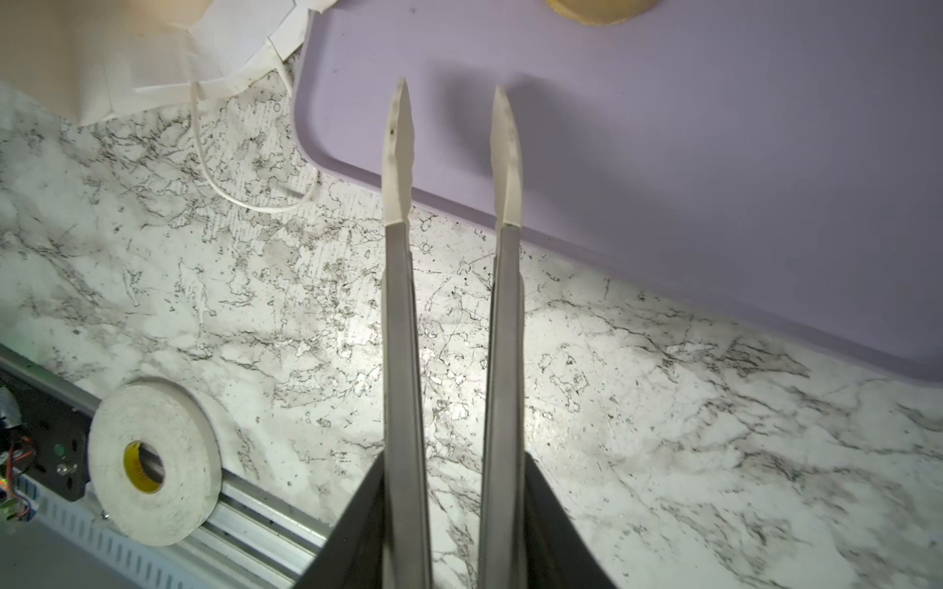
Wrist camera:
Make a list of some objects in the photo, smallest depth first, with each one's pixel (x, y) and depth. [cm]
- purple tray: [777, 166]; 16.5 cm
- white tape roll: [155, 468]; 26.8 cm

